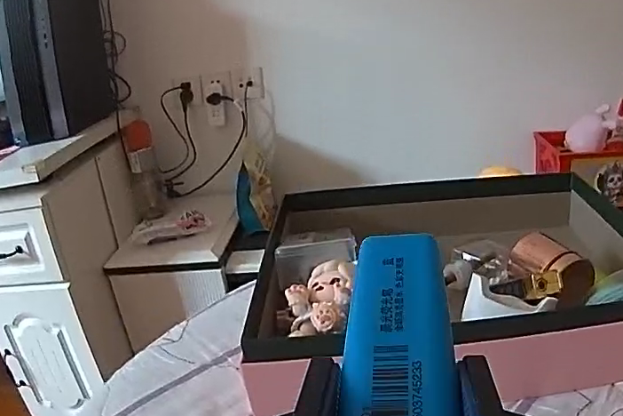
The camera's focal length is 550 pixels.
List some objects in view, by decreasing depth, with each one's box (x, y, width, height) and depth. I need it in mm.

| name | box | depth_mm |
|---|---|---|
| white desk | [104, 195, 134, 157] | 1169 |
| doll figurine | [307, 260, 47, 55] | 335 |
| doll figurine | [289, 301, 56, 36] | 297 |

